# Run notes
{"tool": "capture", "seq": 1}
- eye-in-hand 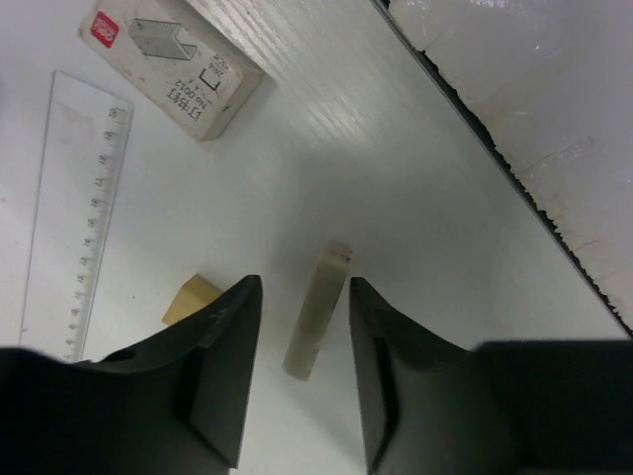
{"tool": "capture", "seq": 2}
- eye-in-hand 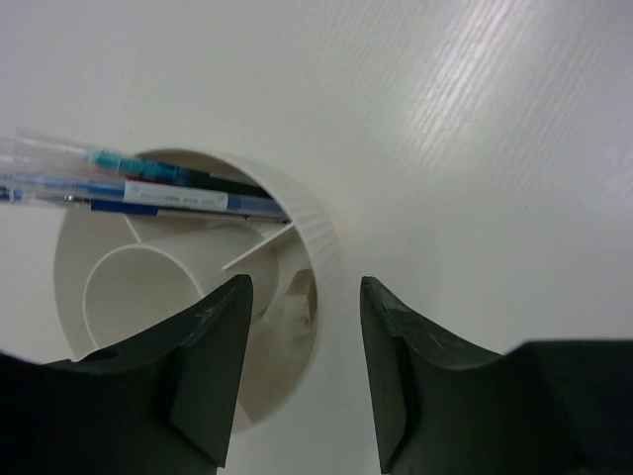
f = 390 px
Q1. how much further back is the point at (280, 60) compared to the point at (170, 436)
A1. ~17.9 cm.

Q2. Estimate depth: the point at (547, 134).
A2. ~22.2 cm.

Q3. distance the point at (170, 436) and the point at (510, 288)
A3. ~22.1 cm.

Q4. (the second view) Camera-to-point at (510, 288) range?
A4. ~23.7 cm.

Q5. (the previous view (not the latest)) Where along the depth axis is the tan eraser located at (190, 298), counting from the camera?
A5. ~15.9 cm.

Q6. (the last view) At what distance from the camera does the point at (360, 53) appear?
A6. ~23.9 cm.

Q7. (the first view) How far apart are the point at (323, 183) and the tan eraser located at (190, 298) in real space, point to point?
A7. ~7.2 cm.

